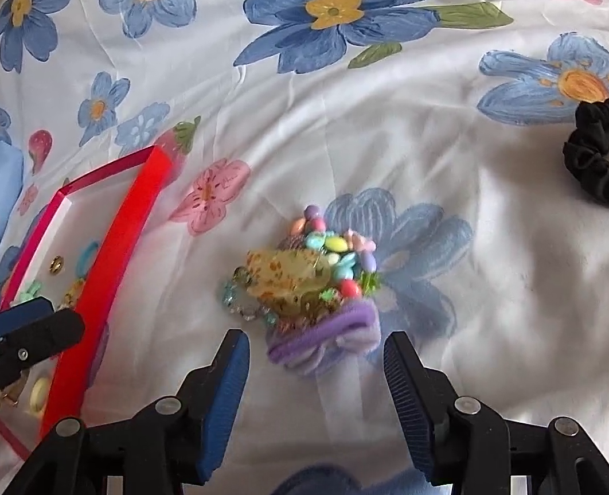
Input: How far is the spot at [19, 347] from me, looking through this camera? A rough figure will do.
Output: 0.11 metres
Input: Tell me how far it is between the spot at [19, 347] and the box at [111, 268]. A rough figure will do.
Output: 0.13 metres
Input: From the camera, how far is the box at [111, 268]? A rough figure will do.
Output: 0.24 metres
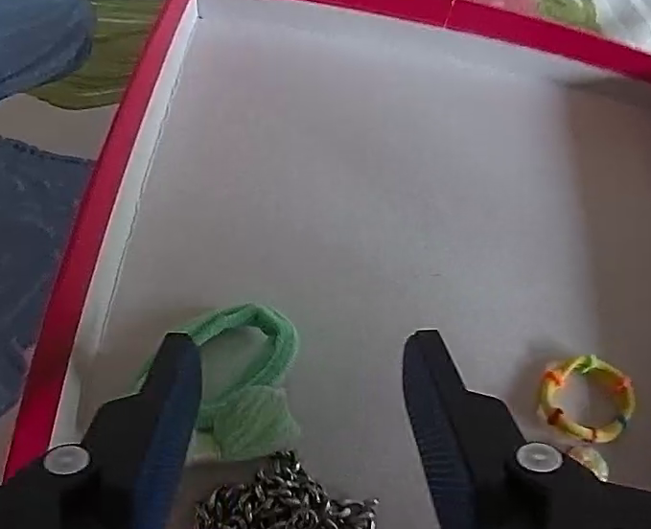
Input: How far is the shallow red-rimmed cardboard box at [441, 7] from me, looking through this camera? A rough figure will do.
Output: 0.20 metres
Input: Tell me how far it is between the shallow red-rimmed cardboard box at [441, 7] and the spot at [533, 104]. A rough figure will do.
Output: 0.05 metres
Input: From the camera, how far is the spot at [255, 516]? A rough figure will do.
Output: 0.13 metres
